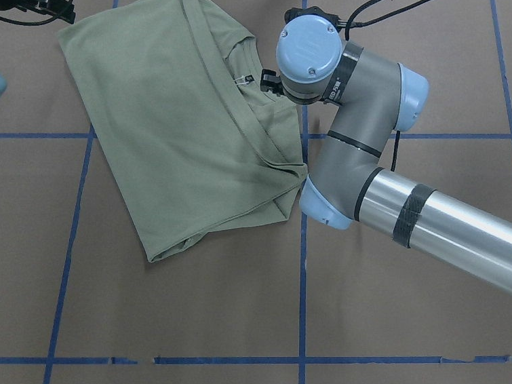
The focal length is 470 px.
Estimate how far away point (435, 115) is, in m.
0.91
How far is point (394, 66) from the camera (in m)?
0.58
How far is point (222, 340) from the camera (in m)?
0.76
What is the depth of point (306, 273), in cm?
80.3
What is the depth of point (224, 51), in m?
0.96
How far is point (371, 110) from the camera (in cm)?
57.9
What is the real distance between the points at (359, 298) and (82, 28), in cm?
75.3
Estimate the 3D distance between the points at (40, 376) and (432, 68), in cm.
88.1
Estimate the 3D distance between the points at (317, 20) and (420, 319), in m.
0.51
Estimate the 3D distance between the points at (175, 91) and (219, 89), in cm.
8.2
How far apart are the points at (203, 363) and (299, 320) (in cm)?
16.7
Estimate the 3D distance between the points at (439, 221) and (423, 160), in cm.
37.2
